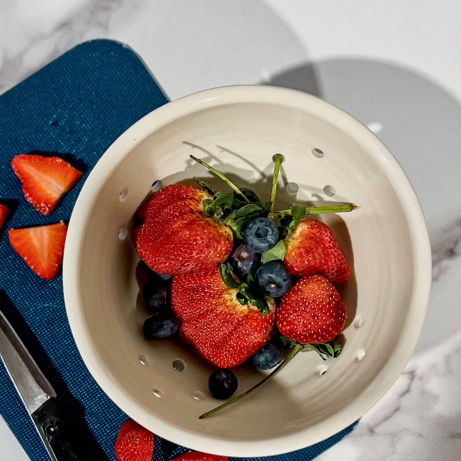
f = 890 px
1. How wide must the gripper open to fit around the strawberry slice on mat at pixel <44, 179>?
roughly 3.4 cm
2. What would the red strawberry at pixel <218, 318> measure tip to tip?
roughly 5.9 cm
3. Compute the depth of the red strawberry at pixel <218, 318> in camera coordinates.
roughly 47.8 cm
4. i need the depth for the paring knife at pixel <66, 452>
roughly 54.5 cm
